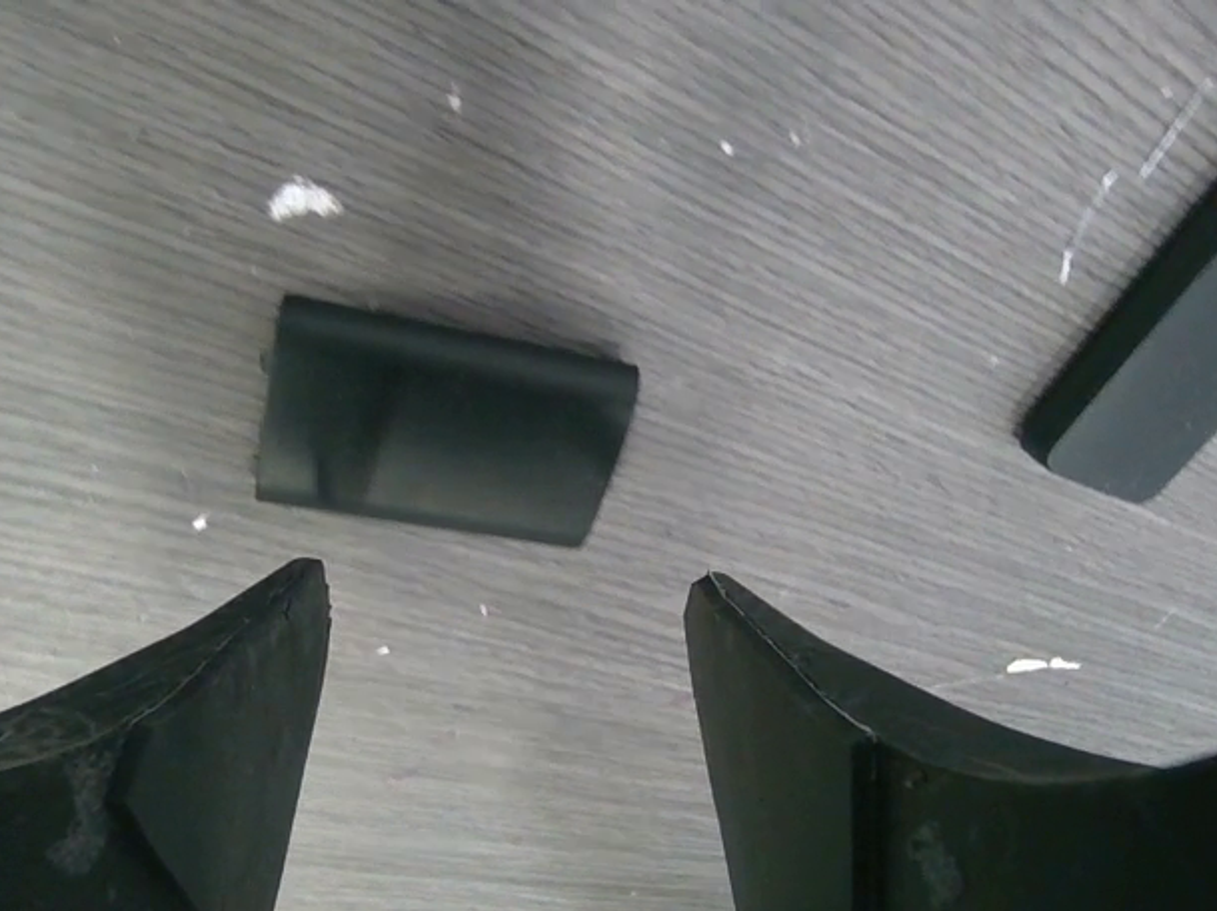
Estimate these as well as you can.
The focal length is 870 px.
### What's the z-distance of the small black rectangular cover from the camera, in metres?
0.150

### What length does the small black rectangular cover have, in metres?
0.063

